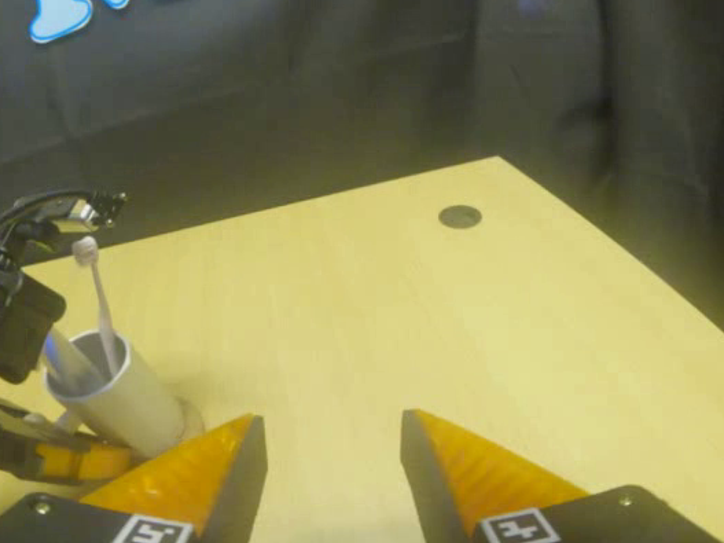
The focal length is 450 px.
**If I'm looking through this camera, how far away is the toothbrush at pixel (106, 329) (centimetres)?**
25.8 cm

**how far away is the cup at pixel (120, 396) from the camera in this shot
Answer in centimetres.**
23.9 cm

**Distance from camera to the spot at (210, 487): does it exceed 13 cm? Reply YES or NO.**
NO

